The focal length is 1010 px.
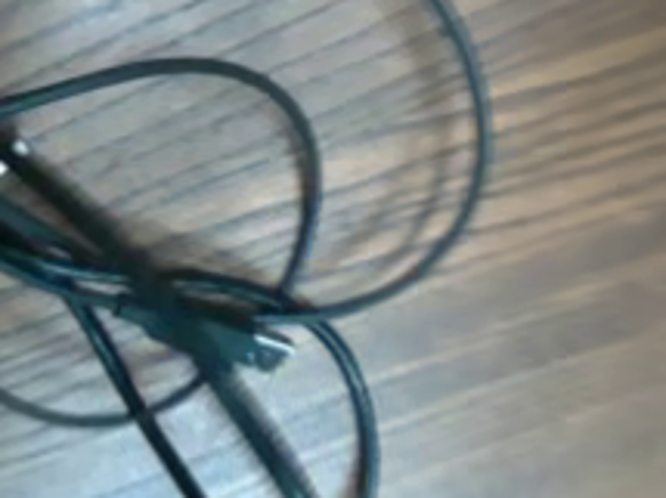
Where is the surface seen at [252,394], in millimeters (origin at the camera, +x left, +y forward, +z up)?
(23, 284, -42)

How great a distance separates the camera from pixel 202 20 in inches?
9.96

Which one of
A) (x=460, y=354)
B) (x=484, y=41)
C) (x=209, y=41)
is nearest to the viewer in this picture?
(x=209, y=41)

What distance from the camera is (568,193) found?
0.980 feet

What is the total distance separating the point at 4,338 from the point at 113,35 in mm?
83

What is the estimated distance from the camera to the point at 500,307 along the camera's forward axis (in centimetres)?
30.2

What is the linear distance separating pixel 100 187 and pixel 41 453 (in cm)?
7.6

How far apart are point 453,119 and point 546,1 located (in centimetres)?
4.0

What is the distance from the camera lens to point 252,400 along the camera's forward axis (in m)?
0.285

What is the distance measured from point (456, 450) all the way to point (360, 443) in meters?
0.032

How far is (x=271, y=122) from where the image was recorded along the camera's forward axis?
0.265m

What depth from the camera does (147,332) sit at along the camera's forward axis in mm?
269

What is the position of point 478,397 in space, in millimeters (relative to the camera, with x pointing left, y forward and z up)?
(-44, 308, -46)

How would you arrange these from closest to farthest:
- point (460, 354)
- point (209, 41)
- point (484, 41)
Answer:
point (209, 41)
point (484, 41)
point (460, 354)

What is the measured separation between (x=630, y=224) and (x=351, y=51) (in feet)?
0.340

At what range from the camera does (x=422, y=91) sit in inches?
10.87

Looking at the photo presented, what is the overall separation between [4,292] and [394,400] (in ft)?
0.384

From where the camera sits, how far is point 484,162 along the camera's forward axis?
0.287 metres

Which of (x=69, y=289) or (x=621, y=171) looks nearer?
(x=69, y=289)

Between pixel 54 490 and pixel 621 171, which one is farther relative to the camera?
pixel 621 171

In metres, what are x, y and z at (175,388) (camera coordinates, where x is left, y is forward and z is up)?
(0.044, 0.276, -0.039)

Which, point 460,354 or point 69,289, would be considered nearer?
point 69,289

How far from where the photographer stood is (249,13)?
0.256 metres
